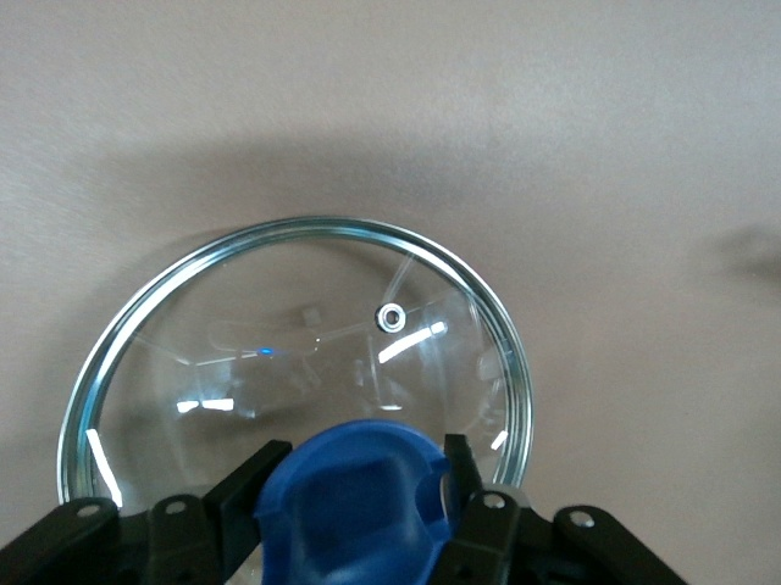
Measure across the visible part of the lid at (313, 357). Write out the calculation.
Physical size ≈ 16.0 cm
Endpoints: (80, 375), (520, 342)
Size in pixels = √((520 - 80)² + (375 - 342)²) = 441 px
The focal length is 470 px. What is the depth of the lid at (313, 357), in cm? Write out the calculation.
Distance = focal length × physical size / size in pixels = 470 × 16.0 / 441 = 17.1 cm
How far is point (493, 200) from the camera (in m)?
0.22
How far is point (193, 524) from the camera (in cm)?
10.2
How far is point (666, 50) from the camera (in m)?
0.24
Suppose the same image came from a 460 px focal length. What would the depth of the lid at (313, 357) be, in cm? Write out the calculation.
Distance = focal length × physical size / size in pixels = 460 × 16.0 / 441 = 16.7 cm
